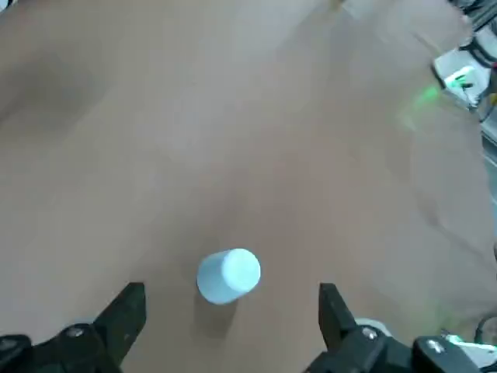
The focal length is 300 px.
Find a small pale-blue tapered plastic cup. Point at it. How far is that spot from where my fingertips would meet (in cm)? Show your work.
Where the fingertips would meet: pixel (233, 288), depth ≈ 15.6 cm
Small pale-blue tapered plastic cup: pixel (228, 274), depth ≈ 38.8 cm
Forward = object depth - fingertip depth = 38.8 - 15.6 = 23.2 cm
Right of the fingertips ≈ -1.9 cm
Down from the fingertips ≈ 5.7 cm
Distance = √(forward² + right² + down²) = √(23.2² + (-1.9)² + 5.7²) = 24.0 cm
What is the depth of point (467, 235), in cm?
79.6
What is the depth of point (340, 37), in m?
0.903
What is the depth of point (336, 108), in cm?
75.7
